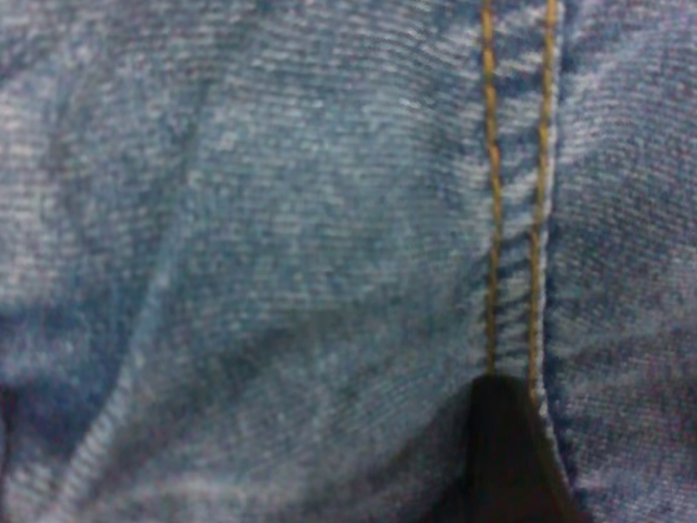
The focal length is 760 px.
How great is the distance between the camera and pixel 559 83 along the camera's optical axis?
106 millimetres

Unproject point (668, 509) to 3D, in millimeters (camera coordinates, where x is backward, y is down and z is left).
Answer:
(-123, 39, -50)

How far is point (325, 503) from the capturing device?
10.4 centimetres

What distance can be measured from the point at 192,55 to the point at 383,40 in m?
0.025

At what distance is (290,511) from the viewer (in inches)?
4.02

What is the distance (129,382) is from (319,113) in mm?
41

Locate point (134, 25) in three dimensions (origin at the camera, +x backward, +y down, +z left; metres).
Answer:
(-0.090, -0.028, 0.025)

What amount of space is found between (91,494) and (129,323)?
2.2 cm

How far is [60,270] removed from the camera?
0.091 metres

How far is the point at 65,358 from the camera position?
93 millimetres

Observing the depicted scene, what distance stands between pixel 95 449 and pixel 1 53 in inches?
1.89

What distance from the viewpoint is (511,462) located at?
0.325ft

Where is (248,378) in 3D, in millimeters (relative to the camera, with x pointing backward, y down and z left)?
(-99, 15, 13)

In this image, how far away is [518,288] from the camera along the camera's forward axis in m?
0.111

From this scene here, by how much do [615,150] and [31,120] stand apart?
76 mm

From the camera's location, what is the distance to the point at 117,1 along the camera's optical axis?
9.0cm

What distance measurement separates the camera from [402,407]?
10.7 cm
